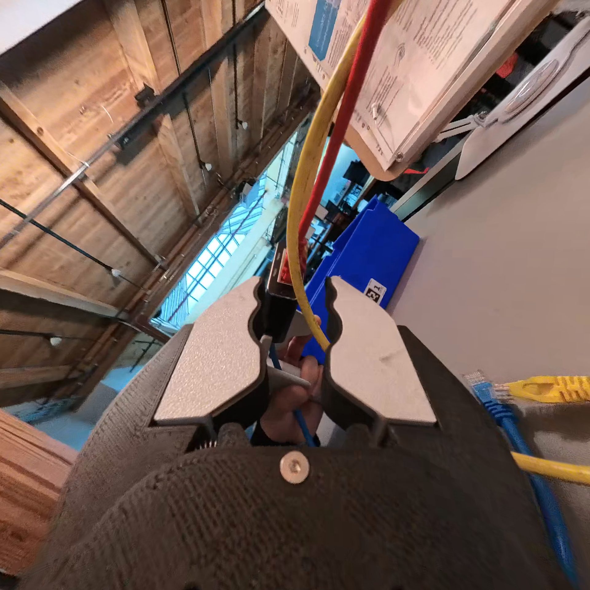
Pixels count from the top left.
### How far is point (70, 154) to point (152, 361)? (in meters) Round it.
3.7

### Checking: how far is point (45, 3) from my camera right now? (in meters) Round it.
1.1

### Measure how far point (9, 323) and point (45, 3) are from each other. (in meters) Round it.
3.5

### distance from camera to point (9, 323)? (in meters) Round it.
3.0

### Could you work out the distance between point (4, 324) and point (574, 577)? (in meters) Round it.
4.6

